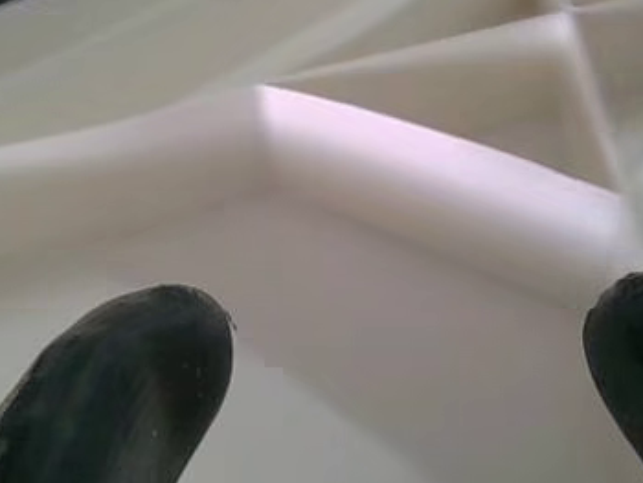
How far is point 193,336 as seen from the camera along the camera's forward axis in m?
0.090

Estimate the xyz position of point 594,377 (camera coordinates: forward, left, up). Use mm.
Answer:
(99, -37, -18)

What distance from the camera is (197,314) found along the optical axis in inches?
3.67

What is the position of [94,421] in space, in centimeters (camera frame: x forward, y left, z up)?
(6.5, 2.0, -1.6)

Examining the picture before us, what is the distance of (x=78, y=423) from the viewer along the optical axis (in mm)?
65

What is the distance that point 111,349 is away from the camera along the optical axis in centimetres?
7.5

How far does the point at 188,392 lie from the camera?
8.6cm

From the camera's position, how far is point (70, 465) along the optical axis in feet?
0.201

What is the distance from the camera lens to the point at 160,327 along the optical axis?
83 millimetres

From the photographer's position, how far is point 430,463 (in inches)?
4.99

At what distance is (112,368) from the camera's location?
72 millimetres
